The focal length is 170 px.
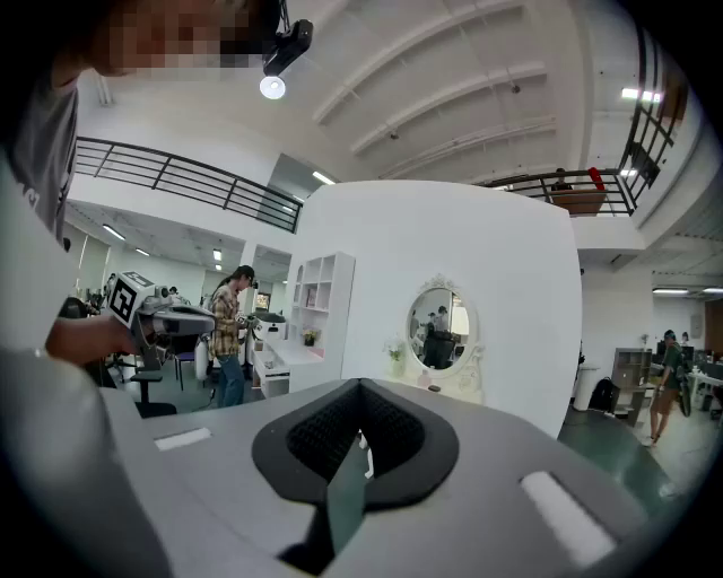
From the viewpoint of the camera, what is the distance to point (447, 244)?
1.215 metres

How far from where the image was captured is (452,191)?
4.119 ft

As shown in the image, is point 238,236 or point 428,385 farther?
point 238,236

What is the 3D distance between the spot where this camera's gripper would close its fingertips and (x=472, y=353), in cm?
115.1

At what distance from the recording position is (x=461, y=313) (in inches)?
41.91

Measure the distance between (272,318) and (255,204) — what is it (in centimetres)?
250.7

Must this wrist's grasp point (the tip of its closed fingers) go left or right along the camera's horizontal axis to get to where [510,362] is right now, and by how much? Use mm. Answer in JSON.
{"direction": "right", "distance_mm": 896}

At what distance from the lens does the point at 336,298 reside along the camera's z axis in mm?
1787

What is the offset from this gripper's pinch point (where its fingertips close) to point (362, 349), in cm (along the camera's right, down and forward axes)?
(0.9, 52.1, 153.9)

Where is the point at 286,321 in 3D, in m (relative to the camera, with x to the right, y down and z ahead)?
(-1.261, 0.491, 2.690)

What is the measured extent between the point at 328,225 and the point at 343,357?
6.531ft

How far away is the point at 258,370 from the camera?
1404 millimetres

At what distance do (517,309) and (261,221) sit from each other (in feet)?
13.383

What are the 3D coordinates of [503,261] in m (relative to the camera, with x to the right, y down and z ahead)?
(0.927, -0.201, 0.922)

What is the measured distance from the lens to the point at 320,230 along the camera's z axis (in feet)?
9.070

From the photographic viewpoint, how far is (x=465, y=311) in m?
1.038

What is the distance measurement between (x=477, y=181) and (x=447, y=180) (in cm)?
103.1

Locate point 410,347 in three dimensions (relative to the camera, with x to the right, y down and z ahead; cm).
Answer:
(38.0, 43.3, 126.9)

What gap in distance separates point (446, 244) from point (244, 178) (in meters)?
4.043

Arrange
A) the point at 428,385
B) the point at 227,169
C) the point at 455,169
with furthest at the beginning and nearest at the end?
the point at 455,169 > the point at 227,169 > the point at 428,385

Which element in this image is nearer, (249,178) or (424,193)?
(424,193)

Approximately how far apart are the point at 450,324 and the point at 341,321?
1.112 meters

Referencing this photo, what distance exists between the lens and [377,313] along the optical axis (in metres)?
1.582

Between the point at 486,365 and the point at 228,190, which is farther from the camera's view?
the point at 228,190

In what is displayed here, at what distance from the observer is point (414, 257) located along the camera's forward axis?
1.408 metres

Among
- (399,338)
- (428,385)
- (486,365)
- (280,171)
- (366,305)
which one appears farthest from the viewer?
(280,171)

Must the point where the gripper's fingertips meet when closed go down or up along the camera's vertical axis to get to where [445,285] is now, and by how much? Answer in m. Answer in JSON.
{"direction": "up", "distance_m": 0.101}
